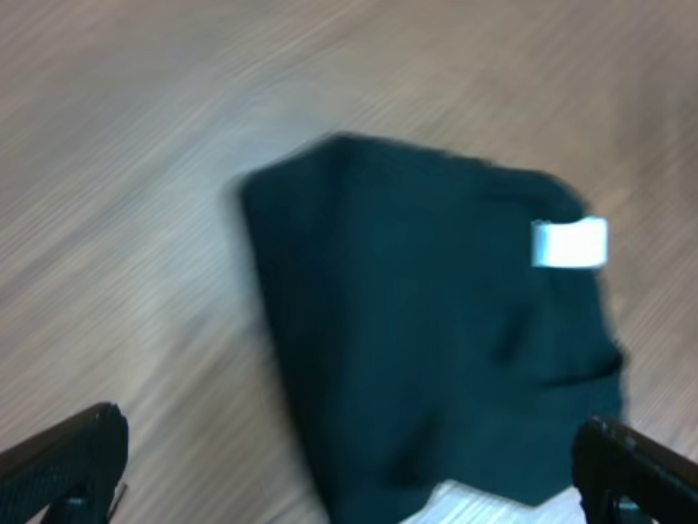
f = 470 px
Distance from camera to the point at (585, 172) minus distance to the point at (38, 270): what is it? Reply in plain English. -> The extra depth of the point at (585, 172) over the point at (38, 270) is 50 millimetres.
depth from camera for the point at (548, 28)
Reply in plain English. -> The range from the camera to the point at (548, 28) is 352 millimetres.
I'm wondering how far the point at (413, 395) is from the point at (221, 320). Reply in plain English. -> The Euclidean distance from the point at (221, 320) to the point at (413, 395) measures 133 millimetres.
